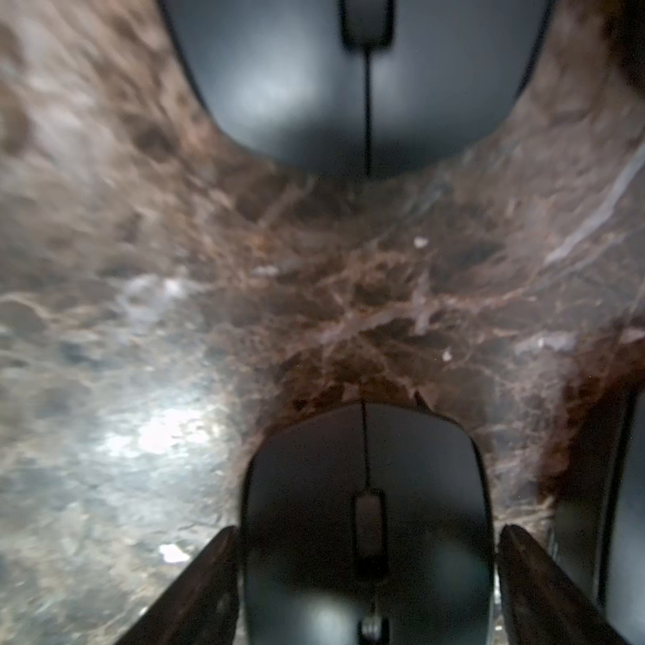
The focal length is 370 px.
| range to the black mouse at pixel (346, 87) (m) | 0.050 |
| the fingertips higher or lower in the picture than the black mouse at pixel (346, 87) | lower |
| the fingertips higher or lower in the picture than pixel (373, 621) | higher |
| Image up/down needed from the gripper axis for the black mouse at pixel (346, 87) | up |
